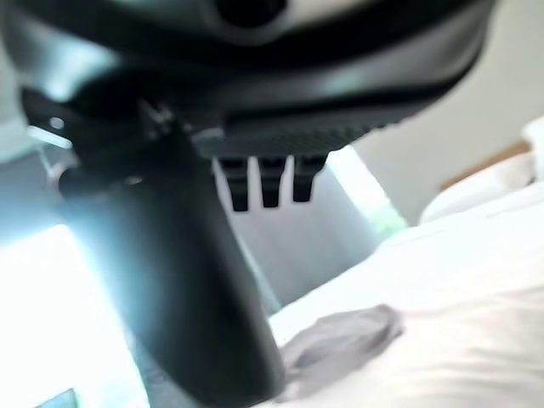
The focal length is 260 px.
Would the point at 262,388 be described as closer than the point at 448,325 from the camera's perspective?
Yes

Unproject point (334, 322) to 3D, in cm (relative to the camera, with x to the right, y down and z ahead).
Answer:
(15.6, 27.1, 63.3)

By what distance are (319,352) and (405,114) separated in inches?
22.43

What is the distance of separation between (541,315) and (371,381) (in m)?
0.255

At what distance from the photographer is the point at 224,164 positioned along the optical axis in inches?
4.97

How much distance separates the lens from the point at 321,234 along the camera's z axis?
5.852 feet

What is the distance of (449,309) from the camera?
0.484 meters

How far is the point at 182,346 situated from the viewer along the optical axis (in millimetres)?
61

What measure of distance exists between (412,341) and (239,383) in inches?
19.45

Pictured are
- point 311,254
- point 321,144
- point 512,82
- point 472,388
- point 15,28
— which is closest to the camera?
point 15,28

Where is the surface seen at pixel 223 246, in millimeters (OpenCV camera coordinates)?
(-11, 8, 61)

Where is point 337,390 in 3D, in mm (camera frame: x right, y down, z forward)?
(112, 299, 432)

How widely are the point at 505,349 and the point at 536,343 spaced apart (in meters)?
0.037

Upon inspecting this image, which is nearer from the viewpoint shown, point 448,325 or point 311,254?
point 448,325

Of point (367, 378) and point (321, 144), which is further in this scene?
point (367, 378)

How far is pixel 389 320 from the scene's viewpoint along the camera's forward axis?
0.537m

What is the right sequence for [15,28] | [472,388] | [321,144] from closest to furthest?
1. [15,28]
2. [321,144]
3. [472,388]

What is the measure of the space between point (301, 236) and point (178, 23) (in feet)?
5.744

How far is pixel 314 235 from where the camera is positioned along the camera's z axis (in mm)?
1781

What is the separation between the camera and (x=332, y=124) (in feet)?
0.235

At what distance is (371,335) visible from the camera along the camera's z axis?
0.498m

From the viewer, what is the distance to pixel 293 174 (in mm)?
152

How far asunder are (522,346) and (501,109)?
1.425 m
